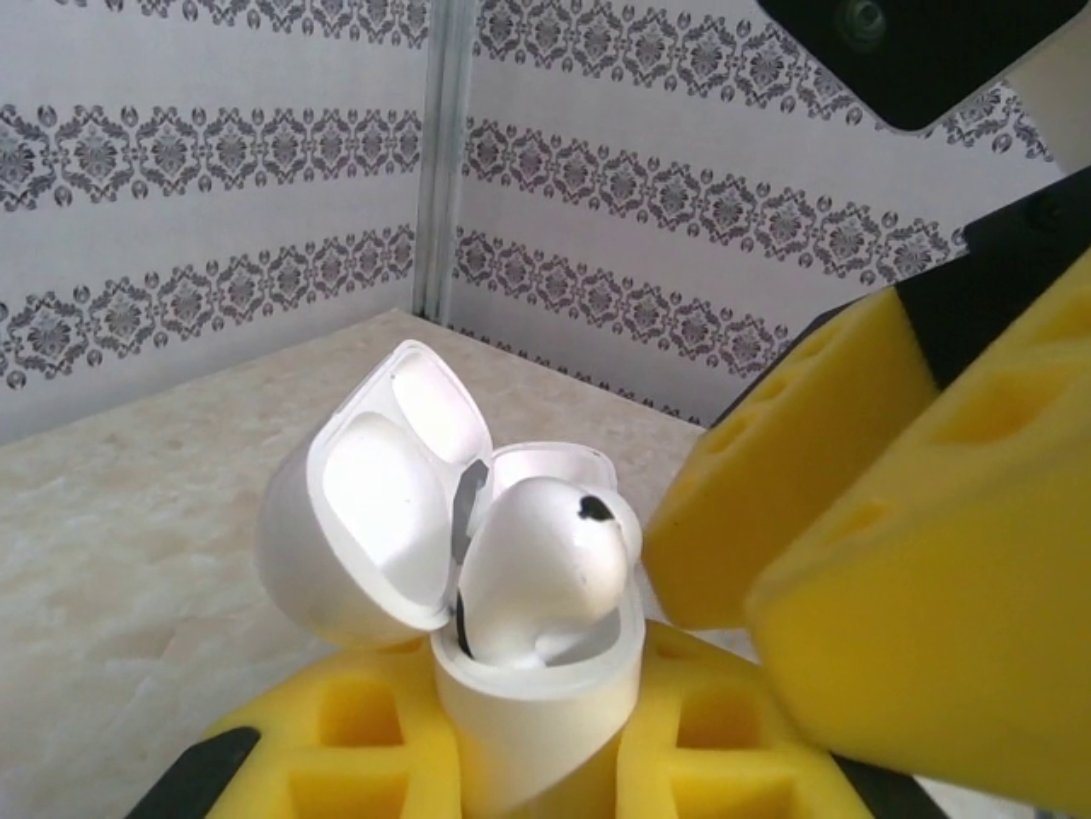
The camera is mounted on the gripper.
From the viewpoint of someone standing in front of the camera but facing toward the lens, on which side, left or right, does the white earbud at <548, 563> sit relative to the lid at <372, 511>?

left

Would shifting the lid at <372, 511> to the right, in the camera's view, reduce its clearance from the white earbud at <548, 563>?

yes

